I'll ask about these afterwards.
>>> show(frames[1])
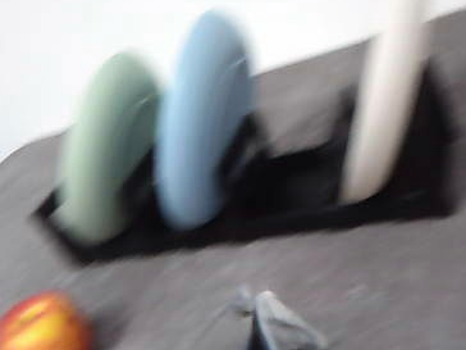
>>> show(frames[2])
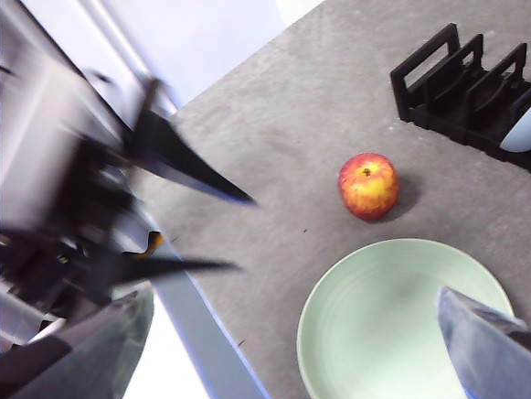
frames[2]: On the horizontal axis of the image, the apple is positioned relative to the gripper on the right.
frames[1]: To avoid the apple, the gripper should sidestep right.
